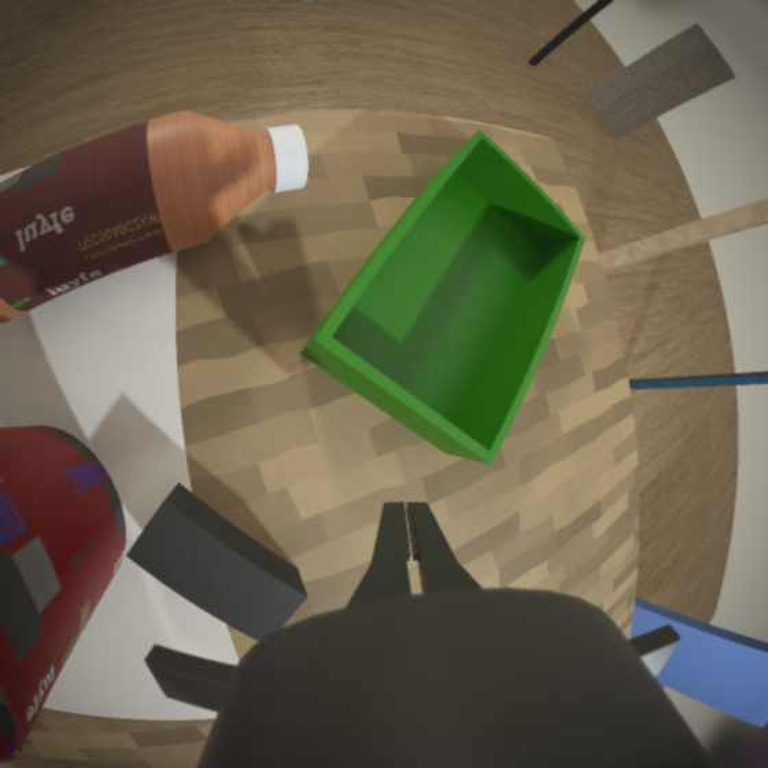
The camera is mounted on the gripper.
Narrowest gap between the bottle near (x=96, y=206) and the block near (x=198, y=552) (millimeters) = 91
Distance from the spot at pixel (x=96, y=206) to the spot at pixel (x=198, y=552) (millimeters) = 131
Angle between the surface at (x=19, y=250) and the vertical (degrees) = 50
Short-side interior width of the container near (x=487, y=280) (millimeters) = 82
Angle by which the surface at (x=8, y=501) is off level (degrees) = 89
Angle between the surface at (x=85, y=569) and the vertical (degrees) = 1
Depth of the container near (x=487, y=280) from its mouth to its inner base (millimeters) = 36
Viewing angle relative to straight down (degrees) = 21
